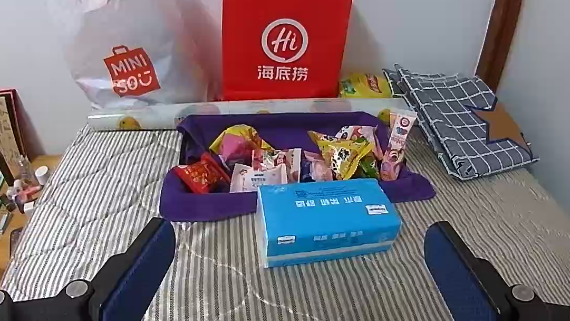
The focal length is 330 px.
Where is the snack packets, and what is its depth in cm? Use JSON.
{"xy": [294, 162], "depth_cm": 47.1}
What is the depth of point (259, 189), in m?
0.382
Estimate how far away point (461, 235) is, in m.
0.410
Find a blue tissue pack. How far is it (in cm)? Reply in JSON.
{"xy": [328, 223], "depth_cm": 34.1}
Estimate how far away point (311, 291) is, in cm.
32.5
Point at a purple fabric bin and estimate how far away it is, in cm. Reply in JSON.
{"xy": [210, 204], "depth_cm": 38.6}
